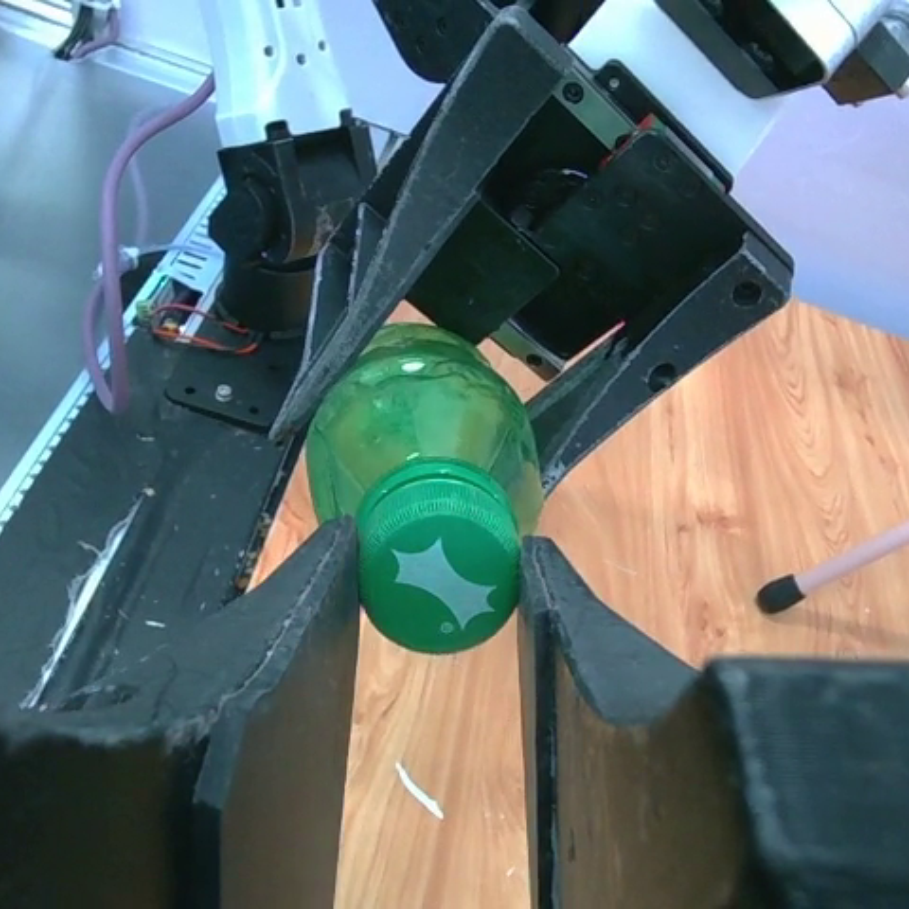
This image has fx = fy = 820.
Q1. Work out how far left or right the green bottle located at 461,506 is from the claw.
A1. Compared with the fingertips, the green bottle located at 461,506 sits off to the side by 4 millimeters right.

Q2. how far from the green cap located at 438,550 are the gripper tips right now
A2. The distance from the fingertips to the green cap located at 438,550 is 12 millimeters.

